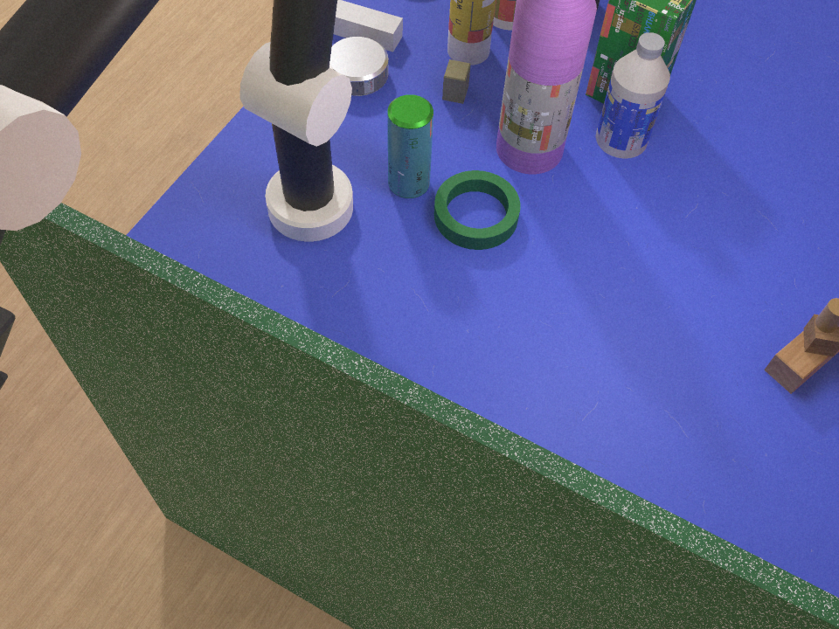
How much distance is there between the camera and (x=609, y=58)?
1.178m

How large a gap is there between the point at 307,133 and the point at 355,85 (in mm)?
303

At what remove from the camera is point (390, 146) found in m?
1.081

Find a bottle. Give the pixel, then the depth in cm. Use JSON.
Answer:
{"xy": [634, 99], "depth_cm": 110.2}

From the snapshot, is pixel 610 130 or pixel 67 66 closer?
pixel 67 66

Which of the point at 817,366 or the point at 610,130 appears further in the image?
the point at 610,130

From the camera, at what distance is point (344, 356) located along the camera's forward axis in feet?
2.357

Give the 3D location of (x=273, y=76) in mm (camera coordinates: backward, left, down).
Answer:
(-932, 149, -243)

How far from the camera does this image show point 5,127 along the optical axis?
0.518 m

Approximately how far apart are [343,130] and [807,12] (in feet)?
2.356

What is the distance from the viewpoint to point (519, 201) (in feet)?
3.672

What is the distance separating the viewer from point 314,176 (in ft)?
3.414

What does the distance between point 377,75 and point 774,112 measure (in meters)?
0.540

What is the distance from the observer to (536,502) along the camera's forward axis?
2.353ft

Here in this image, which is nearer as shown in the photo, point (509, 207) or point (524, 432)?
point (524, 432)

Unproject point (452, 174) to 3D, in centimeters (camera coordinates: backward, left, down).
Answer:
(-117.0, -4.2, -18.0)

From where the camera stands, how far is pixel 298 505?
1.093m

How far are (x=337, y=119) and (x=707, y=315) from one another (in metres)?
0.482
